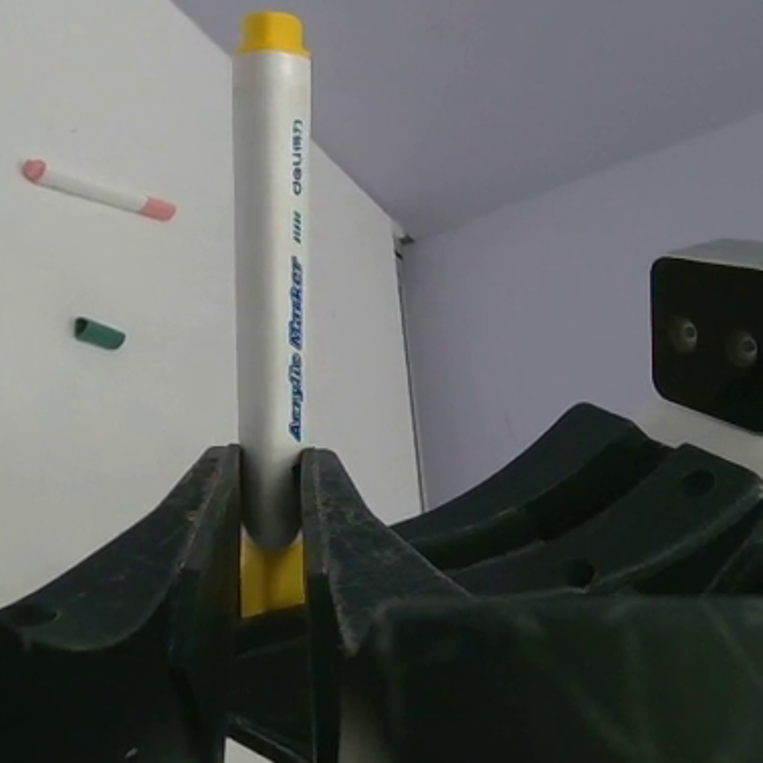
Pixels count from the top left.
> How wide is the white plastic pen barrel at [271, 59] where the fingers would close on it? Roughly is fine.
approx. 12 millimeters
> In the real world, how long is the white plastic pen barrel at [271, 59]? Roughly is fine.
approx. 93 millimeters
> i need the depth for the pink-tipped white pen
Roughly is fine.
approx. 454 millimeters
